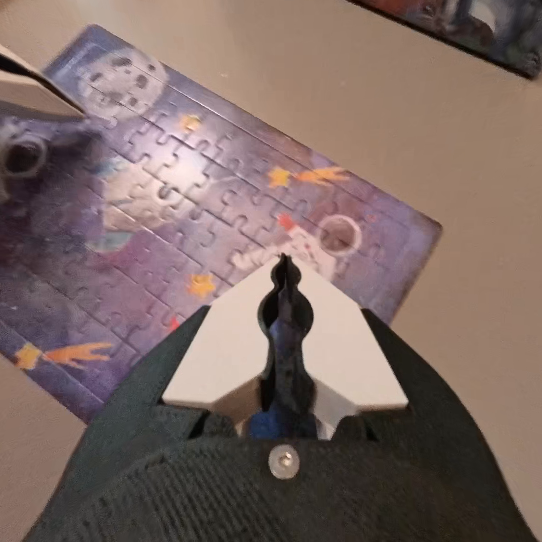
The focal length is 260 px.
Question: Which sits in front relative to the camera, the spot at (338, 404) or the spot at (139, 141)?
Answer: the spot at (338, 404)

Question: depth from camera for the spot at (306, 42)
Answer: 205 millimeters

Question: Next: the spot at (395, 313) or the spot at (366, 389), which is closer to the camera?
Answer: the spot at (366, 389)

